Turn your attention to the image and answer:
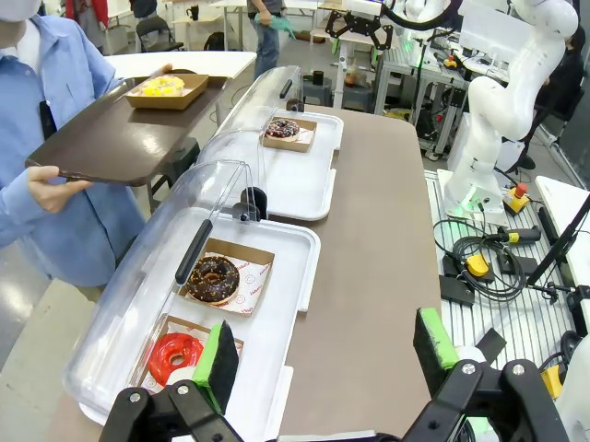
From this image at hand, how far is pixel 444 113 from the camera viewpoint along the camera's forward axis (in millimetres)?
2415

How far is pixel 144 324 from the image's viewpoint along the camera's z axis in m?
0.472

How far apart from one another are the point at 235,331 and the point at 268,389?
0.357 feet

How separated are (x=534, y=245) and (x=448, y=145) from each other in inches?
79.36

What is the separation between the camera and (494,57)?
6.092 feet

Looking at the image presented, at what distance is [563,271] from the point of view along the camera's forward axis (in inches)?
31.69

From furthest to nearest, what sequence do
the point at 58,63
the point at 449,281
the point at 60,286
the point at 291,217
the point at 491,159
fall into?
the point at 60,286, the point at 491,159, the point at 449,281, the point at 291,217, the point at 58,63

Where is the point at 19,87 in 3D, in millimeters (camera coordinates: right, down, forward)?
(-443, -224, 372)

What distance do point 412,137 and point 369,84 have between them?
1869 millimetres

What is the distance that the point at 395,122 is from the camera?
3.388 feet

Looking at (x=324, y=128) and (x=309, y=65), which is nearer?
(x=324, y=128)

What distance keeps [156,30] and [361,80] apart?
2.239 metres

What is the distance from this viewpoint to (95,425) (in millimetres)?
378

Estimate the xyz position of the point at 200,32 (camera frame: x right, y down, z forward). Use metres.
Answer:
(-1.177, -2.426, 3.606)

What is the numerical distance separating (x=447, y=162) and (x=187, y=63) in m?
2.063

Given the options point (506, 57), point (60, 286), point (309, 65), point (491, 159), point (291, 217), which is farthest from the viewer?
point (309, 65)

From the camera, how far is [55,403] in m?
1.056

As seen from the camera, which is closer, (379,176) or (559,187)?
(379,176)

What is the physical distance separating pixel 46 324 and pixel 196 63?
1.509 m

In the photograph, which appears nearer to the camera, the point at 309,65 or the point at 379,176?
the point at 379,176

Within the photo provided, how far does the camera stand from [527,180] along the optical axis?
8.097 ft

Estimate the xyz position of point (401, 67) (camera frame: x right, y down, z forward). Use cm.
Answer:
(74.0, -108.9, 204.7)

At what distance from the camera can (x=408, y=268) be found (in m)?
0.625
